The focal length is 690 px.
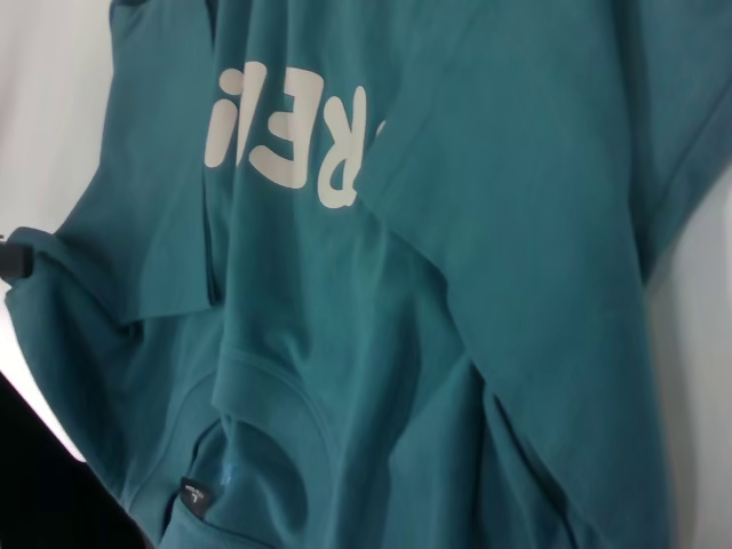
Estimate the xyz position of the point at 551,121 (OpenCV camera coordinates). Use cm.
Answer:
(5.6, -4.9, 21.8)

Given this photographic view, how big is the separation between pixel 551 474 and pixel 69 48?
0.541 metres

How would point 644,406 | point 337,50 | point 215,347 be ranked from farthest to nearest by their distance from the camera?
1. point 215,347
2. point 337,50
3. point 644,406

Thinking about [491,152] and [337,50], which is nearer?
[491,152]

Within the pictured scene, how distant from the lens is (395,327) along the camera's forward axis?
0.260 m

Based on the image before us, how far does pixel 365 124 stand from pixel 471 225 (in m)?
0.077

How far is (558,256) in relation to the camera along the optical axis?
0.695ft

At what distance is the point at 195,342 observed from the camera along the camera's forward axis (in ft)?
1.225

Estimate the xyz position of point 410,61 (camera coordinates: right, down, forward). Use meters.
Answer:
(0.014, -0.085, 0.271)

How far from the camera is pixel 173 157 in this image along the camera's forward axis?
0.399 meters

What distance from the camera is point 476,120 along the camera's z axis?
241mm

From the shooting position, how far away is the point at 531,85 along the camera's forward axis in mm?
224

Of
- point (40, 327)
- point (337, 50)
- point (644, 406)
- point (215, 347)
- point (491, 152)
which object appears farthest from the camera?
point (40, 327)

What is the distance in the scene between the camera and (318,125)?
0.312 meters

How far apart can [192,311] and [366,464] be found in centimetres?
14.9

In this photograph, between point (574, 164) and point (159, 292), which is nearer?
point (574, 164)

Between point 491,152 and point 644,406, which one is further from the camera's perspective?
point 491,152

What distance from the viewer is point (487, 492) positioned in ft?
0.761

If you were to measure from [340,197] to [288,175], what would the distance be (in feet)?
0.126

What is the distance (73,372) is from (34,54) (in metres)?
0.374

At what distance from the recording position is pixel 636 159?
0.201m

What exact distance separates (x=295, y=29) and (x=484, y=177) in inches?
5.63

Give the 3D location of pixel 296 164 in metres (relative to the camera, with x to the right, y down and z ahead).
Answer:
(-0.035, -0.053, 0.321)
